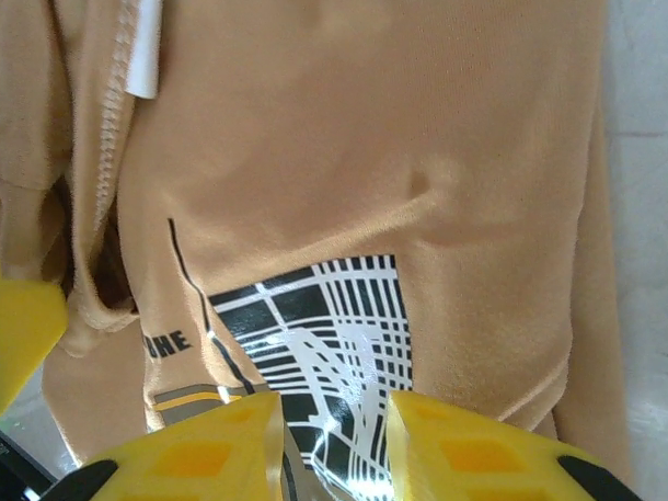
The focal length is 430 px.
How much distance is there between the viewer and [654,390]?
0.099 meters

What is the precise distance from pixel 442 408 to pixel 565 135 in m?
0.059

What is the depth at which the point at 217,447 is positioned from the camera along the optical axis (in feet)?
0.228

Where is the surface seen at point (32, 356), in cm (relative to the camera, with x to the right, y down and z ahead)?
(-8.7, 3.0, 12.1)

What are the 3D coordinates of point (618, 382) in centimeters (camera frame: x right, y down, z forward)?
(6.7, 3.1, 10.2)

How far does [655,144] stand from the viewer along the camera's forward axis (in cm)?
8.8

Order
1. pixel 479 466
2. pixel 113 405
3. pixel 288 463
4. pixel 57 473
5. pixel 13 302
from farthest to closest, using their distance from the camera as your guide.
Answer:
1. pixel 57 473
2. pixel 113 405
3. pixel 288 463
4. pixel 13 302
5. pixel 479 466

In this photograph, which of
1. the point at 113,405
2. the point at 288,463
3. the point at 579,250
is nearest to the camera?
the point at 579,250

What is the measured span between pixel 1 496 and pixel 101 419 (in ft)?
0.697

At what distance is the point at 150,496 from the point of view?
58 mm

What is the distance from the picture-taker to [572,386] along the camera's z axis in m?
0.107

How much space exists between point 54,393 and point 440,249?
17.8cm

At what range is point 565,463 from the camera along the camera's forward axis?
62 mm

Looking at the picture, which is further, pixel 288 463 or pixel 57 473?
pixel 57 473

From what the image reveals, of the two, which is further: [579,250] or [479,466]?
[579,250]

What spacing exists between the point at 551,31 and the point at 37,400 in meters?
0.325

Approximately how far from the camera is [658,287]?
0.094 meters

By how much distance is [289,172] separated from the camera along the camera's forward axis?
0.107 m

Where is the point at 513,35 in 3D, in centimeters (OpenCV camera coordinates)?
(3.5, -4.2, 8.5)

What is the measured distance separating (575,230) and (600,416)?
48mm

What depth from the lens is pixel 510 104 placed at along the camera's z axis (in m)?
0.088
